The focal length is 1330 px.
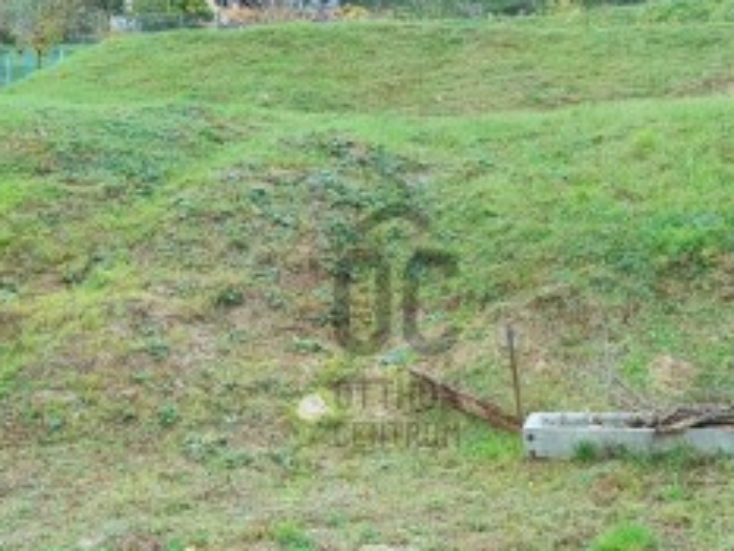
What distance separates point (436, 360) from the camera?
1118 centimetres

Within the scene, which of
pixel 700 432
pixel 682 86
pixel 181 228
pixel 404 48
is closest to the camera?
pixel 700 432

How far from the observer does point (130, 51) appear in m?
25.0

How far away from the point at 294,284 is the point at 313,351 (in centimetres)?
124

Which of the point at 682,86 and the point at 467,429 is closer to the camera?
the point at 467,429

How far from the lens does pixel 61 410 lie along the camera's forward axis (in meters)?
10.5

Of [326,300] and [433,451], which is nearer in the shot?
[433,451]

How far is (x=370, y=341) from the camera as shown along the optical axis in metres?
11.7

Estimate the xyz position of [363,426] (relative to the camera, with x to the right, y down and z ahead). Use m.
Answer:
(-0.02, 1.16, 10.20)

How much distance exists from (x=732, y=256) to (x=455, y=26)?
14600 mm

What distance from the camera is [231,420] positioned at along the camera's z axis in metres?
10.3

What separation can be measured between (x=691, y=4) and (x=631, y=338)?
18.4 metres

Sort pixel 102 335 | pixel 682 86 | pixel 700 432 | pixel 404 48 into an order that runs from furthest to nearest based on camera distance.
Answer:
1. pixel 404 48
2. pixel 682 86
3. pixel 102 335
4. pixel 700 432

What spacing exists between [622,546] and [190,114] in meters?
11.1

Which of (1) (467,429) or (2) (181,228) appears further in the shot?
(2) (181,228)

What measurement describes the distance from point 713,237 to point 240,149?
609 cm

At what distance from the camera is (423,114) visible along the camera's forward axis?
65.8ft

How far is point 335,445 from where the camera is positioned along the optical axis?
32.7ft

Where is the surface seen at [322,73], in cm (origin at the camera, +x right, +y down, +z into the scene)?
(-74, -342, 2280)

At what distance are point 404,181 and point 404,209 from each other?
832 mm

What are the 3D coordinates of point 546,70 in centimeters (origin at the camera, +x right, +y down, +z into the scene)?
(296, -336, 2197)

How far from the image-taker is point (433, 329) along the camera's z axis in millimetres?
11777

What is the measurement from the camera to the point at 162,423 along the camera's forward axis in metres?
10.3
